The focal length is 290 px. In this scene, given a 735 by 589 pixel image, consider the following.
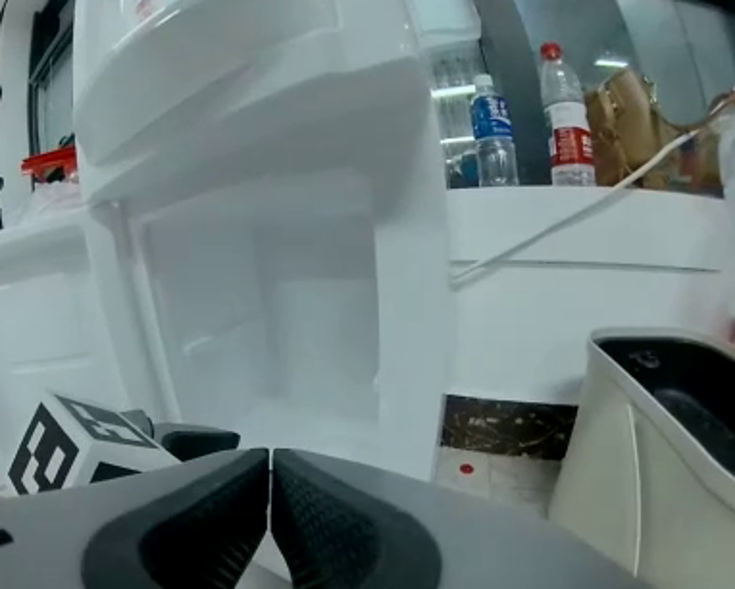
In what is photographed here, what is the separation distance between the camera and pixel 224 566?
61 mm

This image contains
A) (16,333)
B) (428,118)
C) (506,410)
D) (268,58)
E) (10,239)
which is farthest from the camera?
(506,410)

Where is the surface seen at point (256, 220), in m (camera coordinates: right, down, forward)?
(-0.141, -0.100, 0.358)

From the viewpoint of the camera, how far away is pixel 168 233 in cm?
24.5

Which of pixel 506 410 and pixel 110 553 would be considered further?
pixel 506 410

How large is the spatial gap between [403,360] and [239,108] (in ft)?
0.52

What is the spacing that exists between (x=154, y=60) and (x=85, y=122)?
0.10 metres

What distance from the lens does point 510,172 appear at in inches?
18.85

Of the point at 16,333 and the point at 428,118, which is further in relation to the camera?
the point at 16,333

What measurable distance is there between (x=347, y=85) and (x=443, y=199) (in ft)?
0.23

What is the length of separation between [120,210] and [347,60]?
258 mm

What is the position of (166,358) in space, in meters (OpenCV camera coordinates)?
(-0.207, 0.068, 0.249)

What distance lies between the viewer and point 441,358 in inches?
6.45

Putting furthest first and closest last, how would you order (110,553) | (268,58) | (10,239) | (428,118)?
(10,239) > (428,118) > (268,58) > (110,553)

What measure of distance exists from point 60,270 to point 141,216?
0.13m

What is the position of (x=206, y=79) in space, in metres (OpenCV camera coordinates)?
(-0.071, -0.110, 0.112)

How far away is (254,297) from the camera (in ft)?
1.23

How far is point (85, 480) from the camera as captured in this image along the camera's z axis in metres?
0.07

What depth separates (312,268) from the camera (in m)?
0.35

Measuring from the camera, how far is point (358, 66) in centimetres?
10.3

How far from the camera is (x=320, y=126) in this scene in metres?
0.15

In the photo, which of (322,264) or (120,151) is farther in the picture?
(322,264)

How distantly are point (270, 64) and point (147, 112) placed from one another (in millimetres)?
87
